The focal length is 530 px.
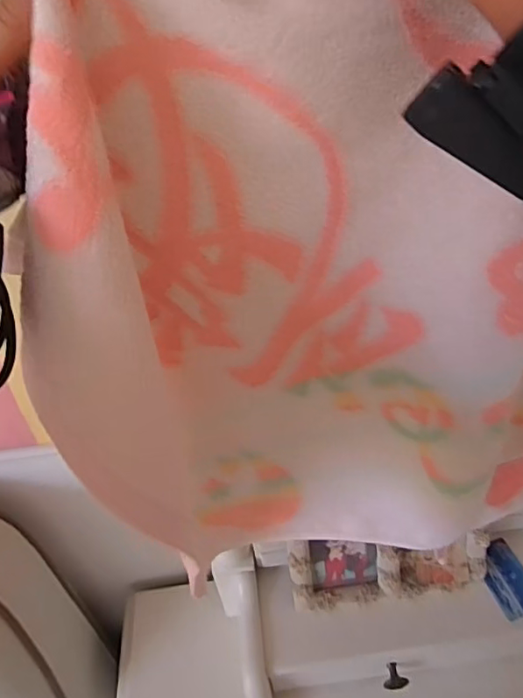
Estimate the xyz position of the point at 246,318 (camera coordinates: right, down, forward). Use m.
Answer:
(-0.010, -0.023, 0.371)

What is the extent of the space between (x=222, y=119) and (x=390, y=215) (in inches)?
4.75

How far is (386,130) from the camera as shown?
0.950ft

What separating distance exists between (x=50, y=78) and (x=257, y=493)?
41.5cm

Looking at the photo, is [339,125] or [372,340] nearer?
[339,125]

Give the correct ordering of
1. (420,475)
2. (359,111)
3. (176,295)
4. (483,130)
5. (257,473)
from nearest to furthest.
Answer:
(483,130) < (359,111) < (176,295) < (420,475) < (257,473)

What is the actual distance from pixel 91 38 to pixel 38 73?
0.036m

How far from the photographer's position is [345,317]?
378 mm

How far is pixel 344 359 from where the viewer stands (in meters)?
0.402

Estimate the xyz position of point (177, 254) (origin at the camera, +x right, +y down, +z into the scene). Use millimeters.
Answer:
(-52, -60, 325)

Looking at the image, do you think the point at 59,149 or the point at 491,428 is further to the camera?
the point at 491,428

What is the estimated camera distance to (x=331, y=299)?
369mm

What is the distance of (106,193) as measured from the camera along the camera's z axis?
0.248 metres

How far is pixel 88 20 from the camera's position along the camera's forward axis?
23.4 centimetres

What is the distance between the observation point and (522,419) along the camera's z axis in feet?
1.622

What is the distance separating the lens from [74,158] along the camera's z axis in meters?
0.235

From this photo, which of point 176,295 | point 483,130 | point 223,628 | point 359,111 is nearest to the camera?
point 483,130

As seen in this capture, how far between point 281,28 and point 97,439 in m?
0.235

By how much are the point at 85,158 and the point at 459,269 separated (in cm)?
22.9

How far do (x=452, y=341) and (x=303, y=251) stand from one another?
12.0cm

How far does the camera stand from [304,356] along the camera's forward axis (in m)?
0.405

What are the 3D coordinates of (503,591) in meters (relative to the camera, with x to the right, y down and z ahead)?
(0.287, 0.284, 0.657)

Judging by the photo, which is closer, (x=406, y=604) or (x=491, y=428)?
(x=491, y=428)
